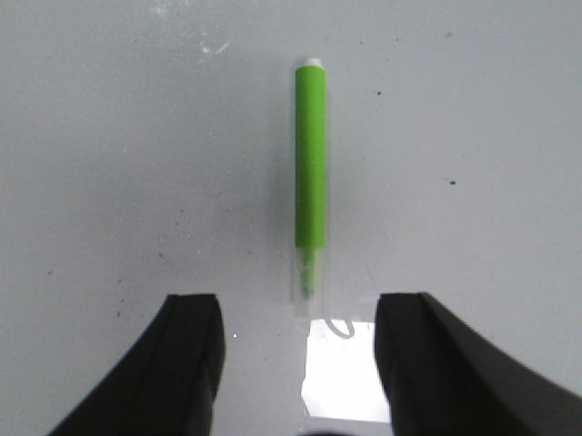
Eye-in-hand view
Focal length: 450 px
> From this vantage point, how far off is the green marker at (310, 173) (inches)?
The camera is 9.5 in from the green marker at (310, 173).
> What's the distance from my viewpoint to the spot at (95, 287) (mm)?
I'd estimate 239 mm.
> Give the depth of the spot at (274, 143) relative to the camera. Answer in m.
Approximately 0.245 m.
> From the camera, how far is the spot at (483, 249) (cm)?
I'd say 24.5 cm.
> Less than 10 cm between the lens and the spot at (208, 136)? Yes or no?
no
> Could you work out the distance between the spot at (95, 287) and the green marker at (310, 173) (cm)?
I get 13.0 cm.
